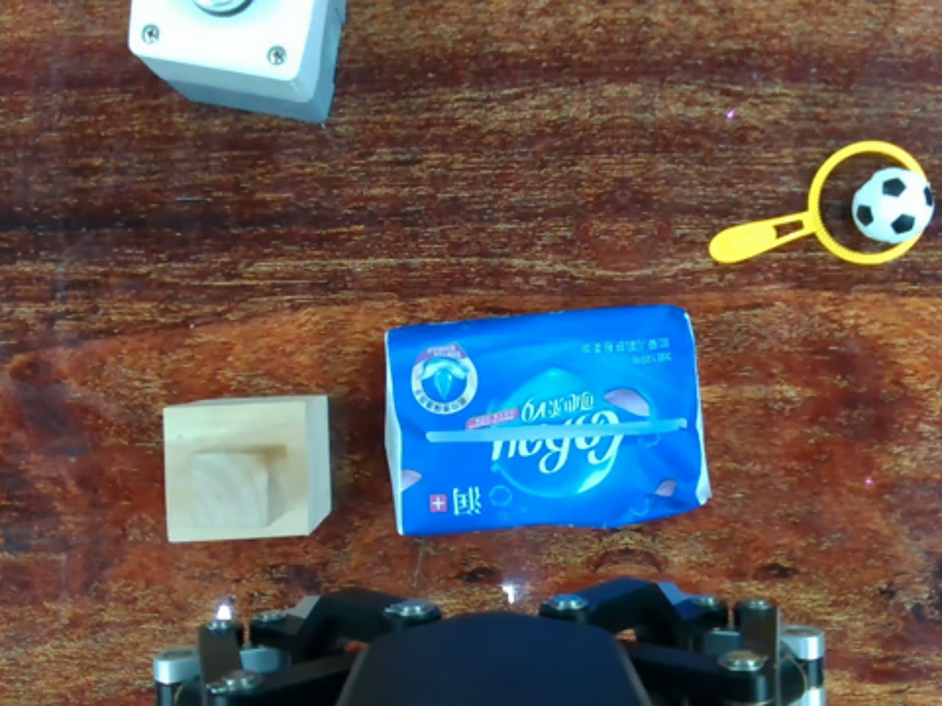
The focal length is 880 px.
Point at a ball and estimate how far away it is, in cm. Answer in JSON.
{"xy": [891, 206], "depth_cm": 41.5}
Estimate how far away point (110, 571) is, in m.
0.445
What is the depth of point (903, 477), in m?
0.450
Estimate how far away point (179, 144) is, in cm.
44.2
